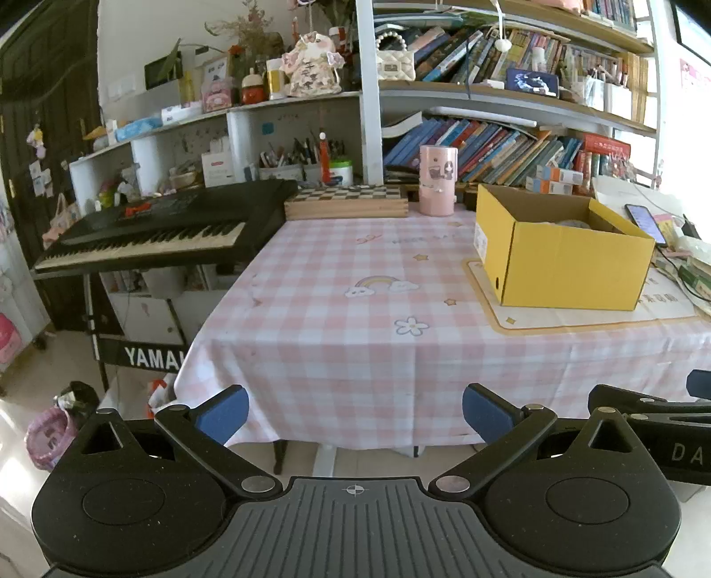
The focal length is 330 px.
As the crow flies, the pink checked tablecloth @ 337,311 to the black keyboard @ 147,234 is 659 mm.
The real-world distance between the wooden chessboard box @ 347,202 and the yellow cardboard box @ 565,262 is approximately 493 mm.
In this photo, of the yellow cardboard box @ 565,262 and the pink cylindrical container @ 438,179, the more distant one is the pink cylindrical container.
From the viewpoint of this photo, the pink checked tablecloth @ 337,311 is 418 mm away.
